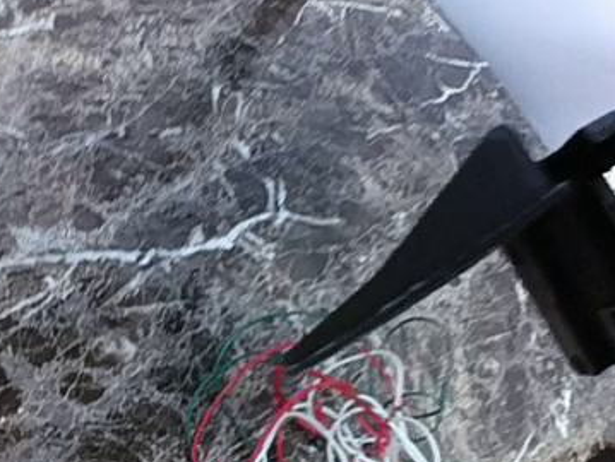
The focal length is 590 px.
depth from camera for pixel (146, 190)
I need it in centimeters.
30.3cm.
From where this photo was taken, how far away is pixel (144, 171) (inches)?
12.1in.
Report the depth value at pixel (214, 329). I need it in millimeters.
283mm.
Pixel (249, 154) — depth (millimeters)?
356mm.
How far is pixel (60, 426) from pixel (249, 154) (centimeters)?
19.7cm.
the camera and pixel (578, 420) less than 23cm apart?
No.
